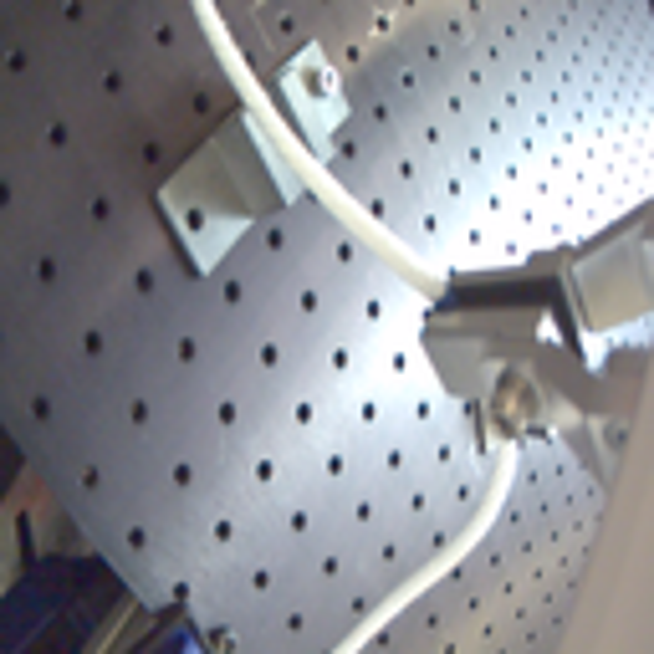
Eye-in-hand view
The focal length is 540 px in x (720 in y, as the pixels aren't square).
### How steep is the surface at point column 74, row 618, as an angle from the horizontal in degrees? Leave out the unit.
82

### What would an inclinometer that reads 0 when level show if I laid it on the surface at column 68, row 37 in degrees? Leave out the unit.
0

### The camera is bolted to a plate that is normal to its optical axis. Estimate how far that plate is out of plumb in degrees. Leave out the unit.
55

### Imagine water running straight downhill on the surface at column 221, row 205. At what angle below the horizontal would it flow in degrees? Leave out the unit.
1

